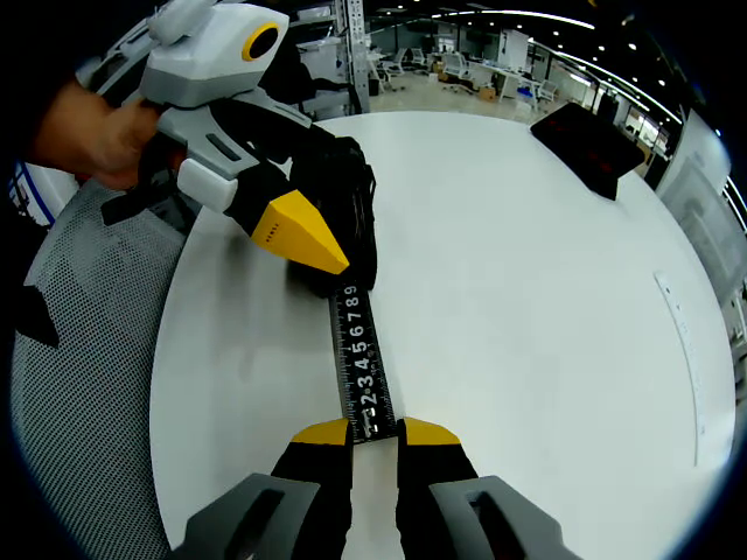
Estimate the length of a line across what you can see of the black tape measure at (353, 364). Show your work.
True size ≈ 2.3 cm
Endpoints: (338, 368), (381, 358)
Size in pixels = sqrt((381 - 338)^2 + (368 - 358)^2) = 44 px
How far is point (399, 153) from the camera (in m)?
0.268
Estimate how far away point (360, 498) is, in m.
0.103
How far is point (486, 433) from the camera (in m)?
0.118
